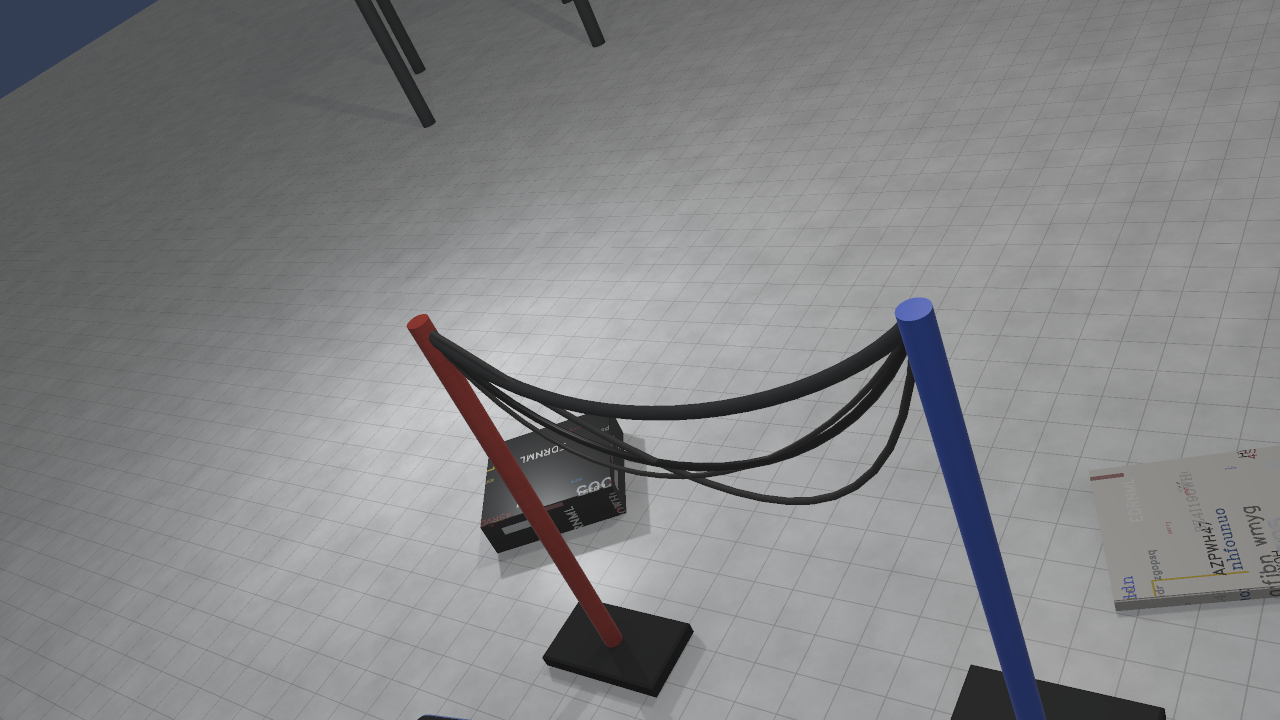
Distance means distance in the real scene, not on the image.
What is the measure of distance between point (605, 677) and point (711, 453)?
10.69 inches

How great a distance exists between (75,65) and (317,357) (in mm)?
3618

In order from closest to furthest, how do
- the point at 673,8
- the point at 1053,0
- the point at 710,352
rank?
the point at 710,352
the point at 1053,0
the point at 673,8

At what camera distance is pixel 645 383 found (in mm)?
1221

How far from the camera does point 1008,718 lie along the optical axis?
735 millimetres

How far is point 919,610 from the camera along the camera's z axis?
848 millimetres

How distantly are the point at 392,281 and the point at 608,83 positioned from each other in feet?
1.961

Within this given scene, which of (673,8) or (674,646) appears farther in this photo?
(673,8)

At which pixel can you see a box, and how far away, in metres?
(556, 485), 1.072 metres

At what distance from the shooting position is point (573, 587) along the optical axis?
0.873m

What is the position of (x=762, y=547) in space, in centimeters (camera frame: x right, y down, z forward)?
(10.9, 16.7, 96.1)

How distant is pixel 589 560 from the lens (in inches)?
40.61

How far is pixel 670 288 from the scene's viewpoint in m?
1.358

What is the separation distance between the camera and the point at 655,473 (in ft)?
2.331

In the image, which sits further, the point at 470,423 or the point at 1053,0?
the point at 1053,0

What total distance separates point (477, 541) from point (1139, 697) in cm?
63.7

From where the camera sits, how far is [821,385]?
0.564 m

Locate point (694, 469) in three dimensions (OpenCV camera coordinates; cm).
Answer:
(3.4, 6.9, 68.0)
